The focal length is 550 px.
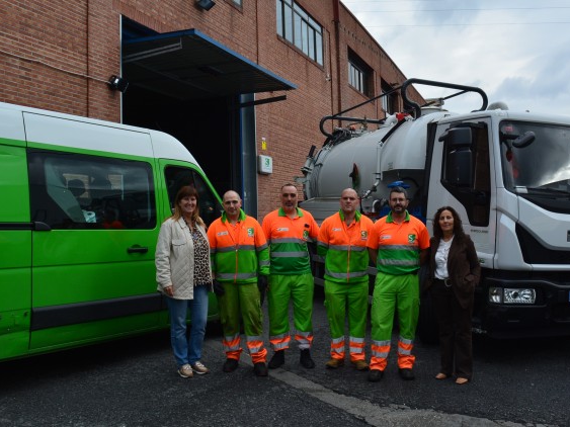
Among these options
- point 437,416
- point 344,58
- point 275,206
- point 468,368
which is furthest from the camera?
point 344,58

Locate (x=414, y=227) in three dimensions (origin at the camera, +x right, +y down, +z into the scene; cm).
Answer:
(117, 12, 490)

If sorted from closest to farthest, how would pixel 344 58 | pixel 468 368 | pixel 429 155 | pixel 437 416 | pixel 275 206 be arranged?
pixel 437 416, pixel 468 368, pixel 429 155, pixel 275 206, pixel 344 58

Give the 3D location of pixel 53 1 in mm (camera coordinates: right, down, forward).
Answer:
(-3252, -2983, 7879)

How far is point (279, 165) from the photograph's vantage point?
14152 millimetres

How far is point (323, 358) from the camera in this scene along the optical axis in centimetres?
545

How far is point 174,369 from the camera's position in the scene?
5.14 m

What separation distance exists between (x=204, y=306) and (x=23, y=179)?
1.83 metres

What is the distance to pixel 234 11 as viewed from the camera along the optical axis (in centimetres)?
1226

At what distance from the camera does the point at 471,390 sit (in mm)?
4471

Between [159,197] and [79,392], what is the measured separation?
1.95m

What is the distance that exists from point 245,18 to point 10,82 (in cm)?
661

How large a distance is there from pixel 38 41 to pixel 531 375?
7338 millimetres

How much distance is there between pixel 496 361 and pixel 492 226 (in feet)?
4.49

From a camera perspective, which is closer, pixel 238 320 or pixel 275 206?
pixel 238 320

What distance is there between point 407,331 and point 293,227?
1.39m

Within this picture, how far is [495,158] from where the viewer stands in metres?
5.17

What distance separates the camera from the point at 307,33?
655 inches

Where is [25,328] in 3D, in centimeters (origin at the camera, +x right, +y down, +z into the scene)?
(-207, 92, 449)

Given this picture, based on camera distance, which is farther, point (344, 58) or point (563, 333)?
point (344, 58)

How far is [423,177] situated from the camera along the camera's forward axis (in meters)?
6.27

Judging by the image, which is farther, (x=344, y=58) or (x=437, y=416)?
(x=344, y=58)

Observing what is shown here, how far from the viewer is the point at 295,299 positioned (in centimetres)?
504
